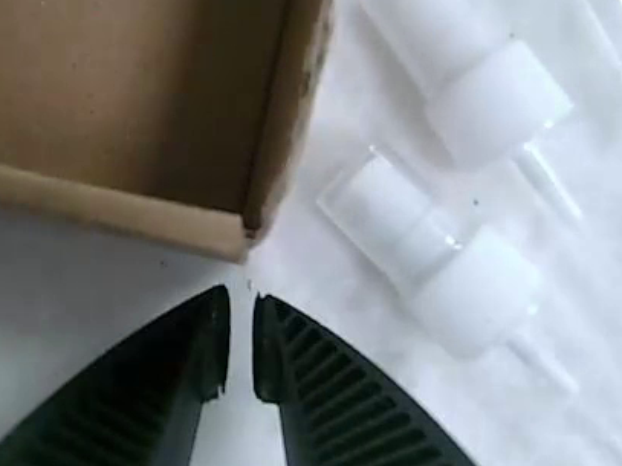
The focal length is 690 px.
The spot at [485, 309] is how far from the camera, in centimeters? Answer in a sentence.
Looking through the camera, the spot at [485, 309] is about 14.8 centimeters away.
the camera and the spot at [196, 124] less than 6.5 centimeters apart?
no
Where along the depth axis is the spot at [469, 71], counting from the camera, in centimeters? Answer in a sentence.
Looking through the camera, the spot at [469, 71] is about 15.0 centimeters away.
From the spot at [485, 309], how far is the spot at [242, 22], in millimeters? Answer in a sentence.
The straight-line distance between the spot at [485, 309] and the spot at [242, 22] is 86 millimeters.
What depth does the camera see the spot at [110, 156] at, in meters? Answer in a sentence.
The z-distance from the camera to the spot at [110, 156] is 0.157 meters.
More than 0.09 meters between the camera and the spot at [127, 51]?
yes
